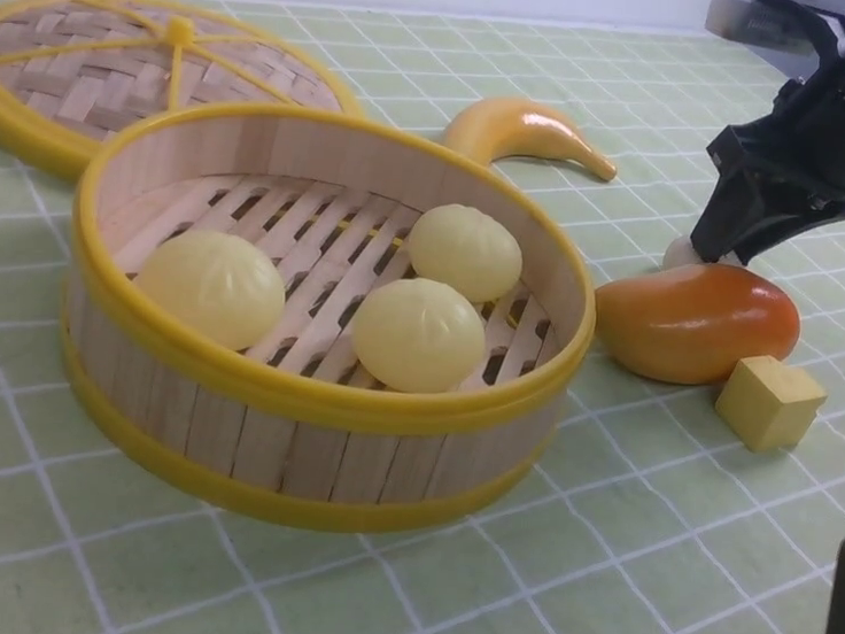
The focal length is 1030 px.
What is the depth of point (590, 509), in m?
0.460
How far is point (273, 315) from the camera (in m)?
0.421
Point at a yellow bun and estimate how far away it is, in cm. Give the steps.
Location: (208, 278)
Edges: (159, 247), (277, 320)
Size in the image = √((277 − 159)² + (320 − 247)²) = 139 px
Physical size ≈ 5.3 cm
Depth = focal length × physical size / size in the image = 1030 × 5.3 / 139 = 39.3 cm
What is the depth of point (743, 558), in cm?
47.0
